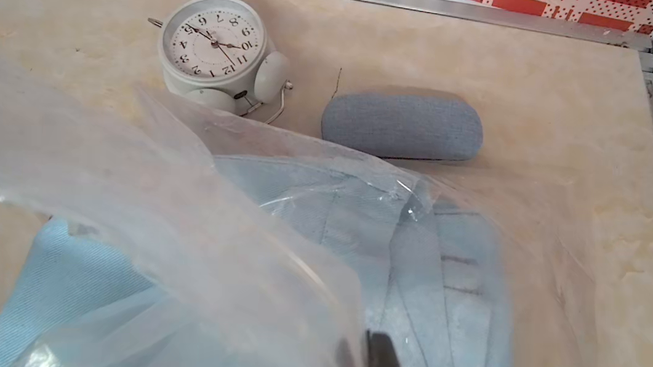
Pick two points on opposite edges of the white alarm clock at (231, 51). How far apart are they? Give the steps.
True span: about 10.8 cm
Opposite edges: (163, 77), (269, 38)
Span in the image = sqrt((269 - 163)^2 + (77 - 38)^2) = 113 px
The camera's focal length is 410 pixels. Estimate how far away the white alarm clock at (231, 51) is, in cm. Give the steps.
Depth = focal length * true span / span in the image = 410 * 10.8 / 113 = 39.2 cm
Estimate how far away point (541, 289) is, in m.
0.385
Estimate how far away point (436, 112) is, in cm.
42.7
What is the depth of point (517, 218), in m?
0.416
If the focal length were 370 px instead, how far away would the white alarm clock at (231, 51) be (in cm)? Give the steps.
Depth = focal length * true span / span in the image = 370 * 10.8 / 113 = 35.4 cm
